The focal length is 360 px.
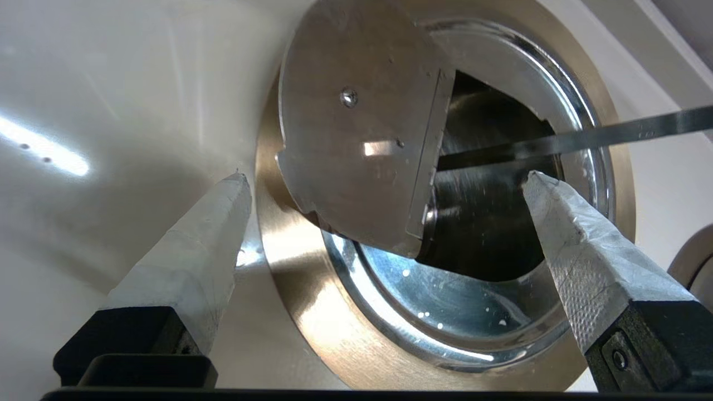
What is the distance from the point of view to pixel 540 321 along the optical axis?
0.817 feet

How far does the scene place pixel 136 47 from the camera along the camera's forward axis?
0.581 ft

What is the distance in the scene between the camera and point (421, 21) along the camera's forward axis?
0.772ft

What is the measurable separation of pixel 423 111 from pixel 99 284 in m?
0.191

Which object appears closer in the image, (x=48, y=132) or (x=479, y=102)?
(x=48, y=132)

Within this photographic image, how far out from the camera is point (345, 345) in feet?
0.655

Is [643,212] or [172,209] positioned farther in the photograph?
[643,212]

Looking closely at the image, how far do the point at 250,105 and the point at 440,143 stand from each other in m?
0.118

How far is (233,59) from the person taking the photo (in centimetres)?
19.4

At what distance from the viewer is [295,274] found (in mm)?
192

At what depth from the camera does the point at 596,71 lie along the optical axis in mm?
296

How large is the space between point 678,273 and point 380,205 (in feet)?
1.012

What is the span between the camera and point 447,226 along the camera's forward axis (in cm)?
23.0

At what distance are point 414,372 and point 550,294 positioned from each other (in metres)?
0.114

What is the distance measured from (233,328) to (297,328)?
3.3 cm

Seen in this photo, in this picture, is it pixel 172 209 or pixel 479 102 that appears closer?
pixel 172 209

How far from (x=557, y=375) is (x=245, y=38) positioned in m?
0.302

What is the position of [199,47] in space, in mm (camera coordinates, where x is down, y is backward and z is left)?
(-82, -188, 83)

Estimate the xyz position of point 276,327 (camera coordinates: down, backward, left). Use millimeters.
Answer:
(64, -189, 43)

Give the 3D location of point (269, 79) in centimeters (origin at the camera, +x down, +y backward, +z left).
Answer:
(-7.0, -20.0, 4.9)

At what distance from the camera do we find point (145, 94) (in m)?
0.177
